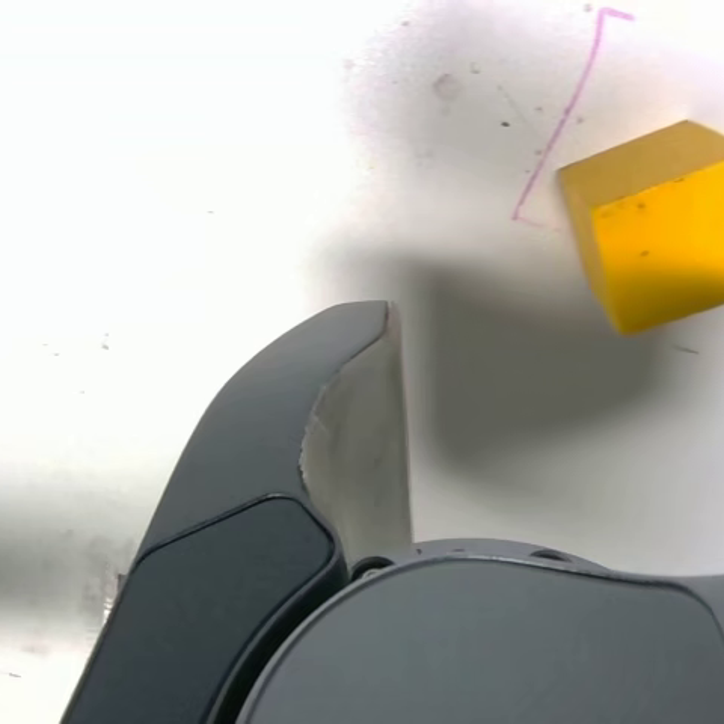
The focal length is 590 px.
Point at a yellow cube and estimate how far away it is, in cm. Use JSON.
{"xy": [664, 204], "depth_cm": 14.8}
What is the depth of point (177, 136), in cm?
17.8
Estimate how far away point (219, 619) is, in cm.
6.2
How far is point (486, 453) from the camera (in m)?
0.24
